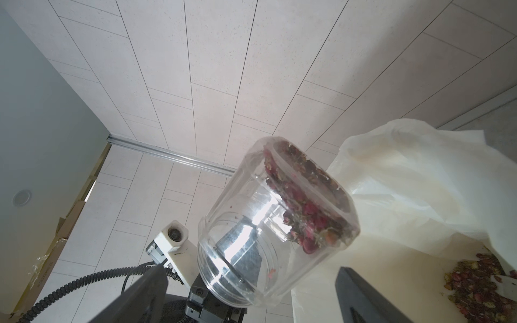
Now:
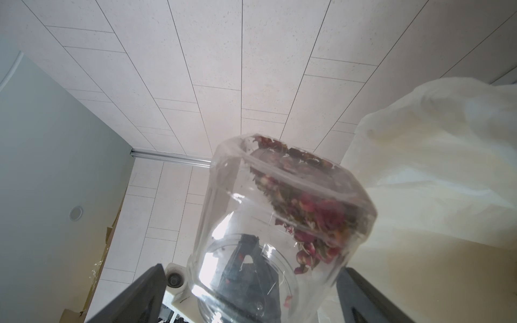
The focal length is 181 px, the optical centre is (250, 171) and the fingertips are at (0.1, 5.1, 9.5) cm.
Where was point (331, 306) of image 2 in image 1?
[304, 297]
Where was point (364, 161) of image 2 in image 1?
[344, 173]
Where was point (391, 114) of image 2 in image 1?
[369, 138]
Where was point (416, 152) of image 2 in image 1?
[383, 171]
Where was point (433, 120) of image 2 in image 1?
[398, 147]
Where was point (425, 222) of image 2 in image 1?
[383, 230]
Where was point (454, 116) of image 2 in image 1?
[413, 147]
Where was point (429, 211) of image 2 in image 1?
[386, 221]
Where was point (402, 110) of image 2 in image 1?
[377, 136]
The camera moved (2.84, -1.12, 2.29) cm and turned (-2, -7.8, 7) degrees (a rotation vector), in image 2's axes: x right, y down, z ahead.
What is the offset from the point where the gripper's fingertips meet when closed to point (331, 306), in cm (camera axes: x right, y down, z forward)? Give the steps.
In image 1: (304, 297)
Lens distortion: small, but non-square pixels can throw off triangulation
Estimated depth ≈ 22.7 cm
Right of the camera ≈ 10.1 cm
Down from the camera ≈ 15.9 cm
From the fingertips = (right, down, depth) - fingertips = (10.1, 15.9, 22.7) - (0.1, 5.1, 9.5) = (10.0, 10.8, 13.2) cm
Between the fingers? no
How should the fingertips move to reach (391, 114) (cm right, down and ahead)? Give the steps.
In image 1: (369, 138)
Lens distortion: small
With the camera's turn undone = (369, 138) rotated by (2, 7.8, -7) degrees = (403, 110)
Disparity in x = 403 - 391 = 12 px
Pixels from centre = 403 - 250 = 153 px
Depth = (focal length × move right - pixels from centre × move ahead) / disparity = (181 × 2.84 - 153 × 2.29) / 12 = (514.04 - 350.37) / 12 = 163.67 / 12 = 13.6 cm
Right of the camera ≈ 10.6 cm
Down from the camera ≈ -4.0 cm
From the fingertips = (right, down, depth) - fingertips = (10.6, -4.0, 13.6) - (0.1, 5.1, 9.5) = (10.5, -9.1, 4.1) cm
Between the fingers? no
